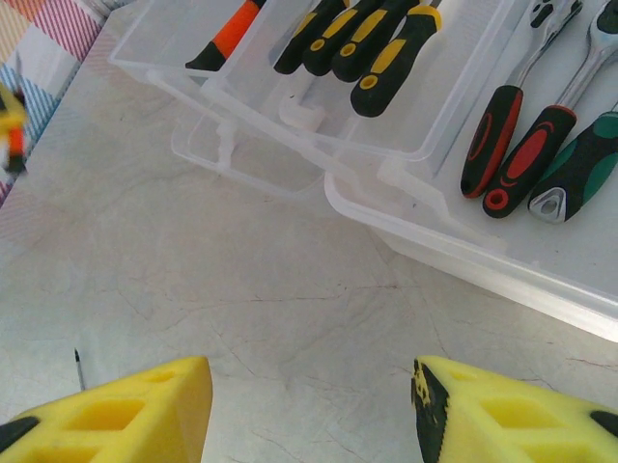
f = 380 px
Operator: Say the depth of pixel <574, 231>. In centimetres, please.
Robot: 18.6 cm.
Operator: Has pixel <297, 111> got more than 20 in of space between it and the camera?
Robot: No.
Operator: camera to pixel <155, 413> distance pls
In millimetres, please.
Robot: 64 mm.
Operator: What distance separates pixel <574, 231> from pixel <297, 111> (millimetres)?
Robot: 212 mm.
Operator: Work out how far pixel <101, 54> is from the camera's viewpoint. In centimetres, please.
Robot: 62.3 cm.
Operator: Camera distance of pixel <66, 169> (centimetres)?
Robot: 50.8 cm.
